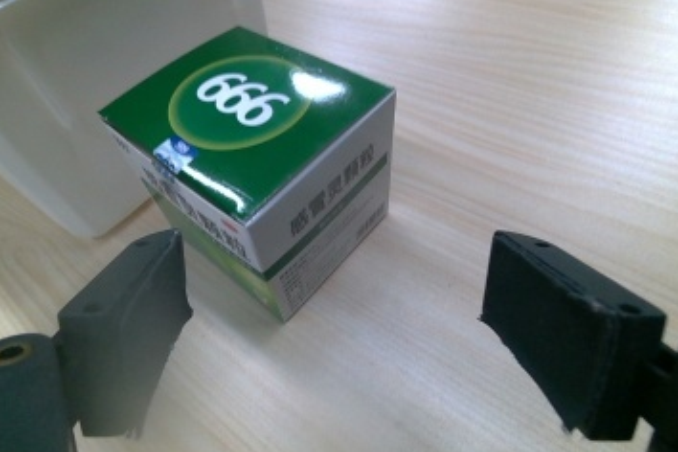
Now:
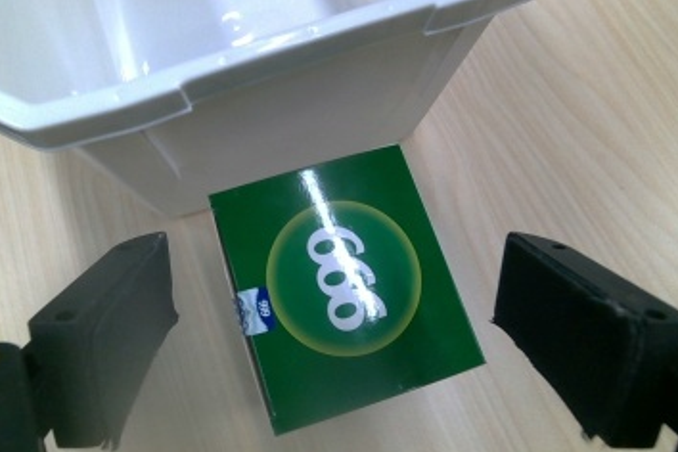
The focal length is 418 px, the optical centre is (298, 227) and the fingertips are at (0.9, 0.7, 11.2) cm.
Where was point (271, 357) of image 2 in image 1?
[209, 164]
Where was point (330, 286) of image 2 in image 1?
[232, 107]
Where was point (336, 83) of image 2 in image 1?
out of view
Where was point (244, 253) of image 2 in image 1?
[146, 125]
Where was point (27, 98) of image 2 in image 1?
out of view
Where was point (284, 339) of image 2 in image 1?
[211, 155]
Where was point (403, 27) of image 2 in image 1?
out of view
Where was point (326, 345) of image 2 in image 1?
[248, 140]
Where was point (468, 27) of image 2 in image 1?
out of view
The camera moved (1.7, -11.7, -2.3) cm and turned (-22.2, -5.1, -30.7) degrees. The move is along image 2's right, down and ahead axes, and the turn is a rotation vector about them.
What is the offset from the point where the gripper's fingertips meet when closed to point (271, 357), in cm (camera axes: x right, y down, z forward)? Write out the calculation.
Same point in image 1: (209, 164)
Lens distortion: small
Without the rotation = (209, 164) rotated by (22.2, 5.1, 30.7) degrees = (333, -47)
Parallax in y = -47 − 357 = -404 px
Pixels from centre = -47 − 227 = -274 px
Depth = (focal length × move down − pixels from centre × move ahead) / parallax = (418 × (-11.7) − (-274) × (-2.3)) / (-404) = (-4890.6 − 630.2) / (-404) = -5520.8 / (-404) = 13.7 cm
Right of the camera = (x − centre x) × depth / focal length = (271 − 298) × 13.7 / 418 = -0.9 cm
Down from the camera = (y − centre y) × depth / focal length = (357 − 227) × 13.7 / 418 = 4.3 cm
From the fingertips = (right, down, depth) − fingertips = (-0.9, 4.3, 13.7) − (0.9, 0.7, 11.2) = (-1.8, 3.6, 2.5) cm
Between the fingers? no
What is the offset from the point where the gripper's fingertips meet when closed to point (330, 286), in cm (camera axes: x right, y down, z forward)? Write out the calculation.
Same point in image 1: (232, 107)
Lens distortion: small
Without the rotation = (232, 107) rotated by (22.2, 5.1, 30.7) degrees = (393, -105)
Parallax in y = -105 − 286 = -391 px
Pixels from centre = -105 − 227 = -332 px
Depth = (focal length × move down − pixels from centre × move ahead) / parallax = (418 × (-11.7) − (-332) × (-2.3)) / (-391) = (-4890.6 − 763.6) / (-391) = -5654.2 / (-391) = 14.5 cm
Right of the camera = (x − centre x) × depth / focal length = (330 − 298) × 14.5 / 418 = 1.1 cm
Down from the camera = (y − centre y) × depth / focal length = (286 − 227) × 14.5 / 418 = 2.0 cm
From the fingertips = (right, down, depth) − fingertips = (1.1, 2.0, 14.5) − (0.9, 0.7, 11.2) = (0.2, 1.3, 3.3) cm
Between the fingers? no
